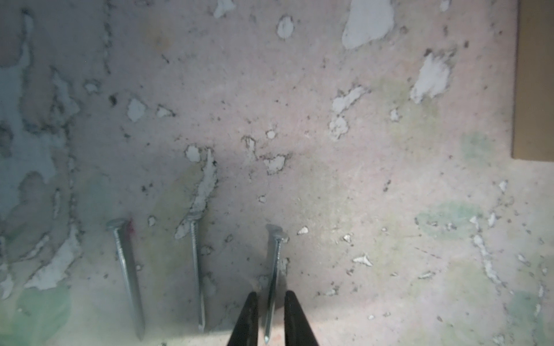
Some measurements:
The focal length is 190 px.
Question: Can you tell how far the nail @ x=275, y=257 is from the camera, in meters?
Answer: 0.093 meters

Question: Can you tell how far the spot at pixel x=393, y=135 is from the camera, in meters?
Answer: 0.085 meters

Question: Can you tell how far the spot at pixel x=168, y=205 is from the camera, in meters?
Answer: 0.083 meters

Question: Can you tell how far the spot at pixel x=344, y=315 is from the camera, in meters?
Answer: 0.103 meters

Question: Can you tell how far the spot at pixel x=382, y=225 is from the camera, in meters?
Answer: 0.094 meters

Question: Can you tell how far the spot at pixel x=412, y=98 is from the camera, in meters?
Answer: 0.082 meters

